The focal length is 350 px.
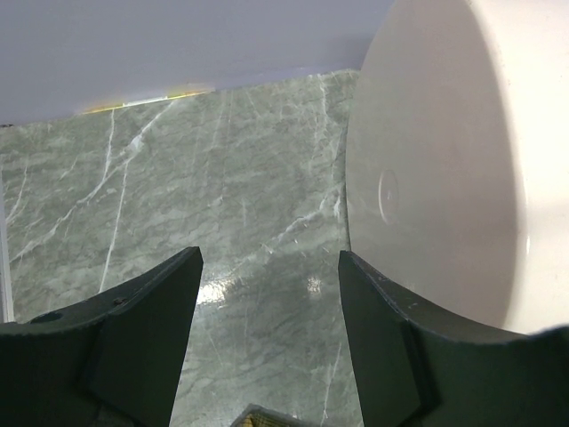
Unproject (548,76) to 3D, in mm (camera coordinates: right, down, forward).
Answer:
(89, -47, 115)

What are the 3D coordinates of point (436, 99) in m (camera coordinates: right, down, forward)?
(0.069, -0.052, 0.155)

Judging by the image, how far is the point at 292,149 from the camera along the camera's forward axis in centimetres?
36.9

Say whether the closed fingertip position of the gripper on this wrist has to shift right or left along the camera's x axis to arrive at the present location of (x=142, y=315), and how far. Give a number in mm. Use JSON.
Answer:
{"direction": "left", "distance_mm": 31}

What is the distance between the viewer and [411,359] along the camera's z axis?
67mm

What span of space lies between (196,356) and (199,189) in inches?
6.31

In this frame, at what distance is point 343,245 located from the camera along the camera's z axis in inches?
13.91

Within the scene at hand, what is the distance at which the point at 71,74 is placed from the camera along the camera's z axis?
32.1cm

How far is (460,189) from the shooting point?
0.464ft

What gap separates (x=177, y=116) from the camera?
0.37 meters

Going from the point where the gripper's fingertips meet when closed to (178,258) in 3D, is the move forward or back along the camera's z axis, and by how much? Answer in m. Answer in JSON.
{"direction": "back", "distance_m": 0.021}

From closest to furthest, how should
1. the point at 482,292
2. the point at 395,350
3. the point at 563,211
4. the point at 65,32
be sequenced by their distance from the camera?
the point at 395,350 → the point at 563,211 → the point at 482,292 → the point at 65,32

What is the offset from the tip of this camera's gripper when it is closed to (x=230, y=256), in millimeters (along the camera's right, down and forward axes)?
(-46, 23, 194)

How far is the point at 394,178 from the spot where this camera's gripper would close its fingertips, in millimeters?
106

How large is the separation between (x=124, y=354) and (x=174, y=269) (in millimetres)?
38

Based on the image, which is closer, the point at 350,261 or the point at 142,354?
the point at 142,354

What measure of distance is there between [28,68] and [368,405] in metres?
0.37

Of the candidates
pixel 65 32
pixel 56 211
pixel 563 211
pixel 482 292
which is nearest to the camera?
pixel 563 211

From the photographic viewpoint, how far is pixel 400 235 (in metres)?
0.21

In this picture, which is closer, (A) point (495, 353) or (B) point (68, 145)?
(A) point (495, 353)

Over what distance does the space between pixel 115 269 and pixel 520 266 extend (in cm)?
32.7

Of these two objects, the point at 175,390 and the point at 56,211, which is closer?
the point at 175,390

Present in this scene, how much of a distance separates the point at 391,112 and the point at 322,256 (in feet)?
0.58

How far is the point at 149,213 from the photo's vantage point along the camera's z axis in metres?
0.34

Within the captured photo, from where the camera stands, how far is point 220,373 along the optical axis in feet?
1.06

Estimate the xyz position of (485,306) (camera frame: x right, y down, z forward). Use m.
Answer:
(0.077, 0.034, 0.131)

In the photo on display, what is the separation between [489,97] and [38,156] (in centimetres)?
39.2
